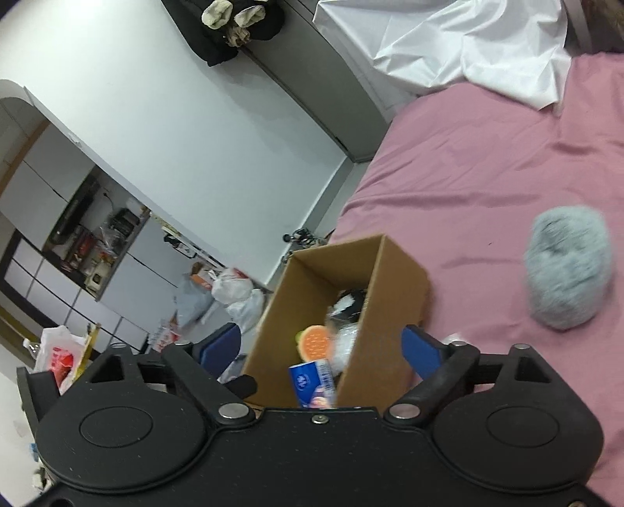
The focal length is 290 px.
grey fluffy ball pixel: column 568, row 269
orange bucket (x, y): no orange bucket in this image
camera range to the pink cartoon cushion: pink cartoon cushion not found
